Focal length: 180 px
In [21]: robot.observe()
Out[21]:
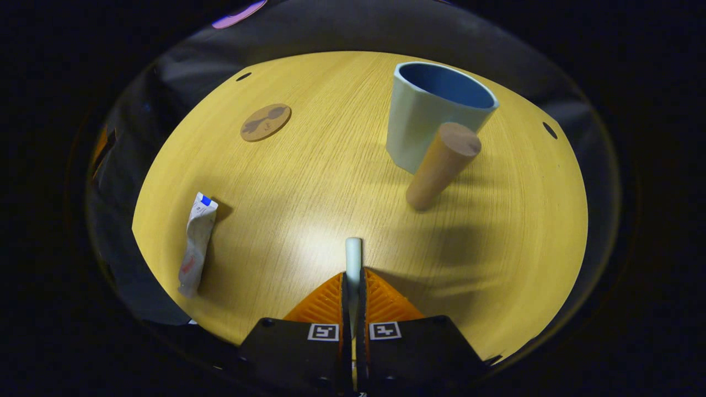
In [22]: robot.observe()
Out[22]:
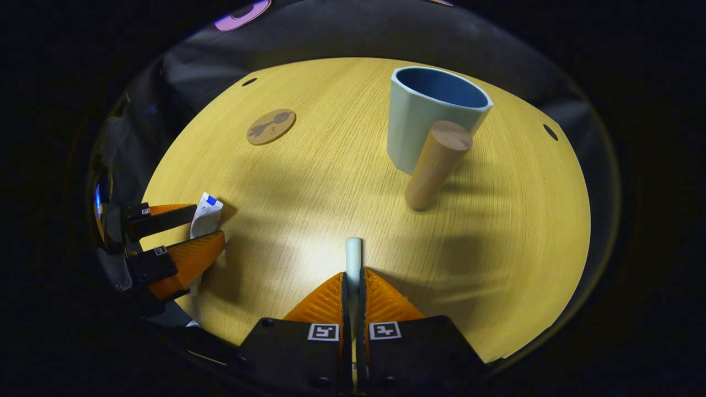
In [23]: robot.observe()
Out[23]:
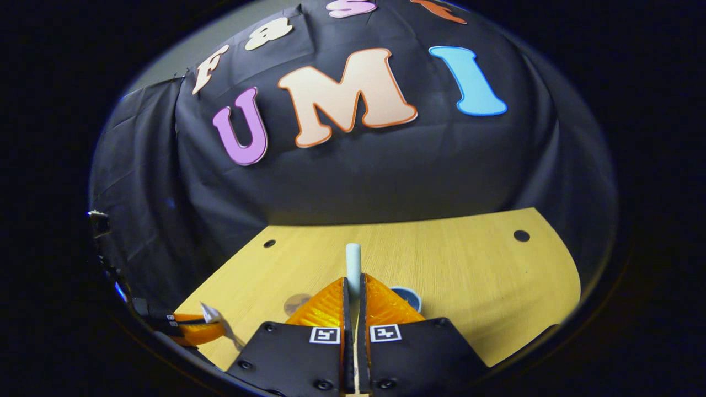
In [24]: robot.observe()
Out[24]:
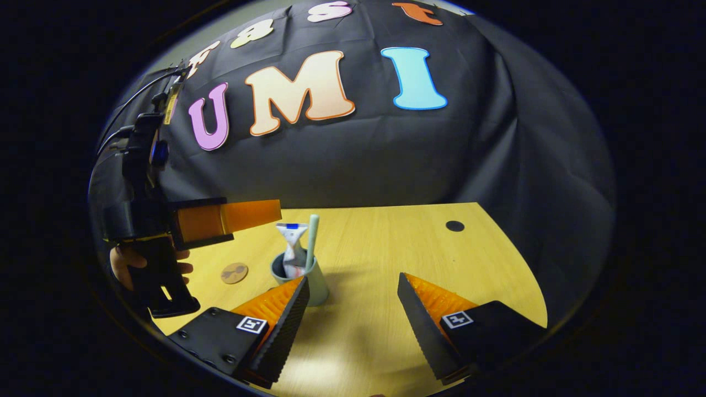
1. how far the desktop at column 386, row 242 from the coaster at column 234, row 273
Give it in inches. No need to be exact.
16 inches
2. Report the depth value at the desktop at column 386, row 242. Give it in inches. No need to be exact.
17 inches
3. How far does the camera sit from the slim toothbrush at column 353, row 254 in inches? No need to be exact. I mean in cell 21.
6 inches
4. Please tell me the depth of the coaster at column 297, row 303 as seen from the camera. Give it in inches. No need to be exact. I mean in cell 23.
14 inches
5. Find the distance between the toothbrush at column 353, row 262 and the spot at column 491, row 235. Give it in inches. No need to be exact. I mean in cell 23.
18 inches
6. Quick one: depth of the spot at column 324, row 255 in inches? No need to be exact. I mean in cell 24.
16 inches
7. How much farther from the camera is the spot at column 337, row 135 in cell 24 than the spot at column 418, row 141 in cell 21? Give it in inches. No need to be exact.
15 inches
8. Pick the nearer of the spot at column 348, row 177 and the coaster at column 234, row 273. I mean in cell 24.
the coaster at column 234, row 273
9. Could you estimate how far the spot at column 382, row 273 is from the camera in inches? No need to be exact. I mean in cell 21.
6 inches
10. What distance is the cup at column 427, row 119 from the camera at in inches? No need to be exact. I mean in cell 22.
4 inches
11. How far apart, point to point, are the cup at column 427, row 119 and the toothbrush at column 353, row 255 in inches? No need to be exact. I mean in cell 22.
5 inches
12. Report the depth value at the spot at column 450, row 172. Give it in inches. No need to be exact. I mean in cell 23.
18 inches
